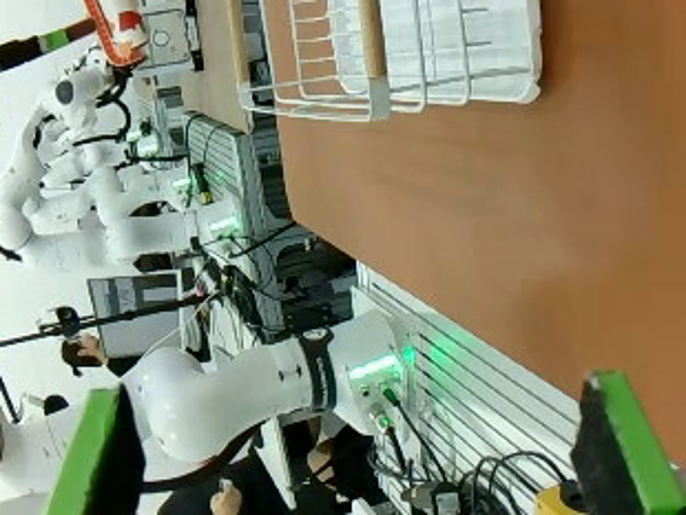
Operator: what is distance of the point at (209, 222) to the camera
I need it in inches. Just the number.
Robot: 98.5
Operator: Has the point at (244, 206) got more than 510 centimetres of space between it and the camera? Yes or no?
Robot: no
